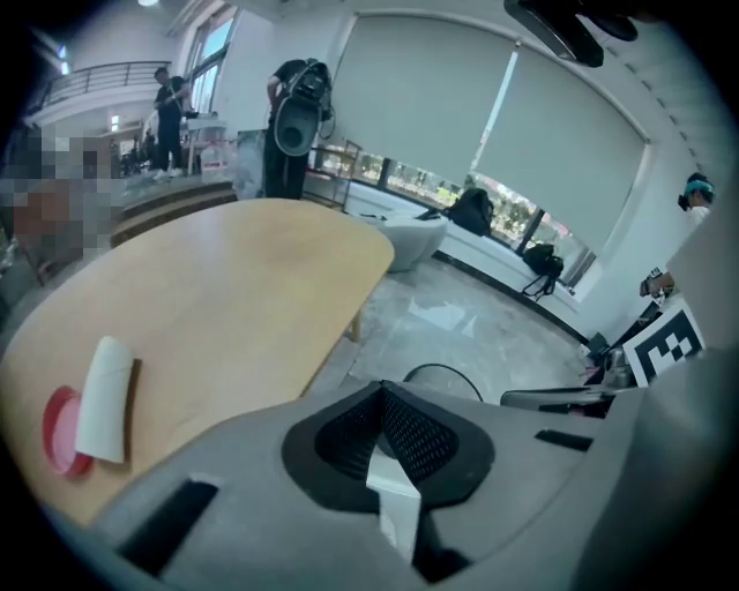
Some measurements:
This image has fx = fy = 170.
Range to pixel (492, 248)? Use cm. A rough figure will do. 143 cm or so.
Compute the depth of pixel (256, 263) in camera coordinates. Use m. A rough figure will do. Roughly 0.23 m from the viewpoint.
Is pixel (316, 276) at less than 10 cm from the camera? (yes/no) no
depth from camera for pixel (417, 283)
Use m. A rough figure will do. Roughly 1.17 m.
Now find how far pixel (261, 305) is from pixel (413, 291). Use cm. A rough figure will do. The distance is about 99 cm.
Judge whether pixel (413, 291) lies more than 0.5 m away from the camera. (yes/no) yes
